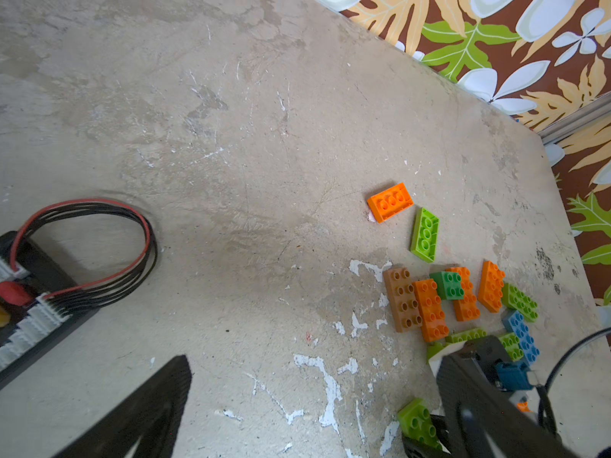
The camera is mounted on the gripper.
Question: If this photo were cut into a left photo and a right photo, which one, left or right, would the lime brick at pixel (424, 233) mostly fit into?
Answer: right

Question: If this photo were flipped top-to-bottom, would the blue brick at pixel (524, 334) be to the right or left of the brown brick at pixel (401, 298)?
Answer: right

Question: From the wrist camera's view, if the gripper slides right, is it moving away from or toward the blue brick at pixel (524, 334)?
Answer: toward

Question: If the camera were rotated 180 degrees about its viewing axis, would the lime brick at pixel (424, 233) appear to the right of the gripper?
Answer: no

